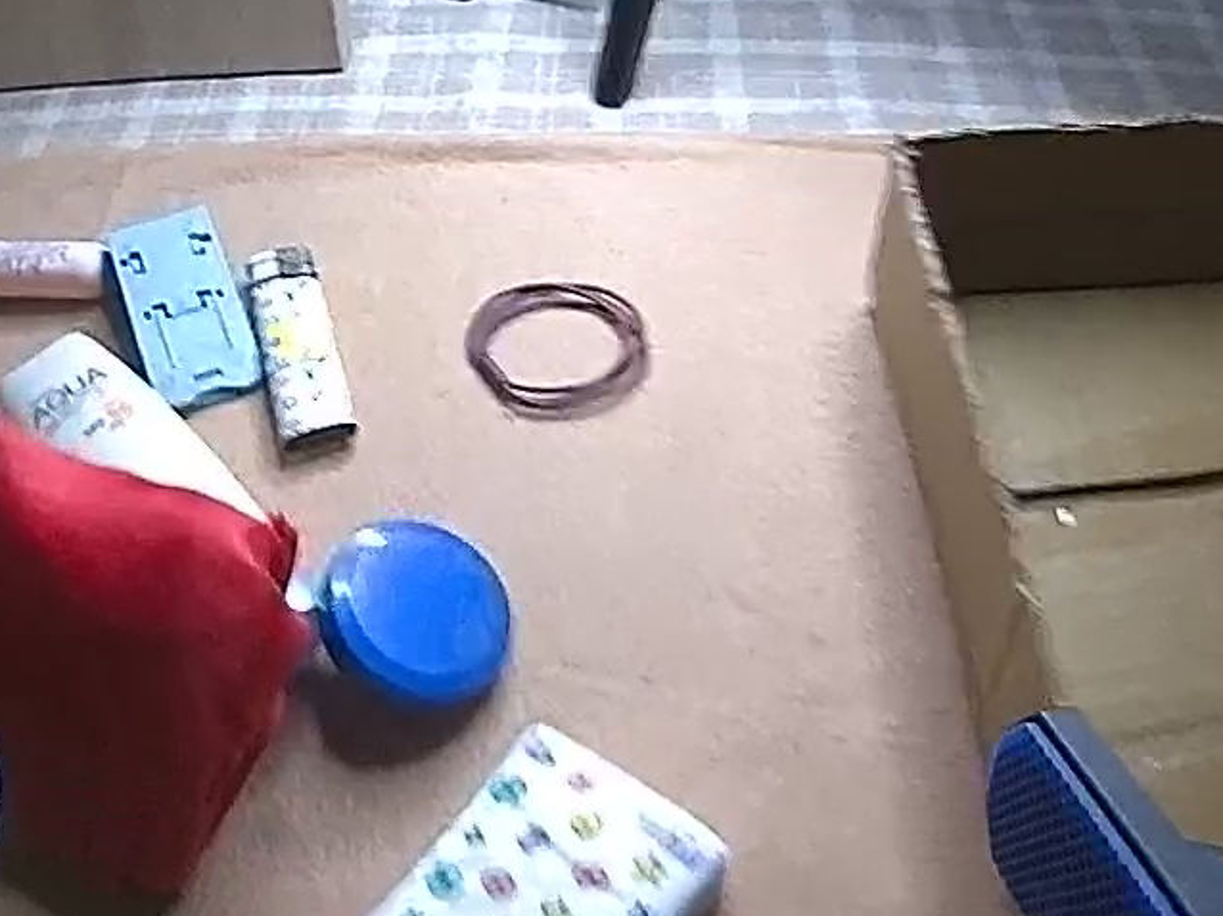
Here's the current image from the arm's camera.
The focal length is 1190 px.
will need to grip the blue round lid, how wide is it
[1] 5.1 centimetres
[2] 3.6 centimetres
1
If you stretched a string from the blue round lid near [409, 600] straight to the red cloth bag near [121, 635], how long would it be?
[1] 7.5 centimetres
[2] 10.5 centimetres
1
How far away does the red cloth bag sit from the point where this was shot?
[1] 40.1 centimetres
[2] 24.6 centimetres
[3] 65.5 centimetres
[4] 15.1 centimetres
2
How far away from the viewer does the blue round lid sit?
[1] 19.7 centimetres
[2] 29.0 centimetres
2
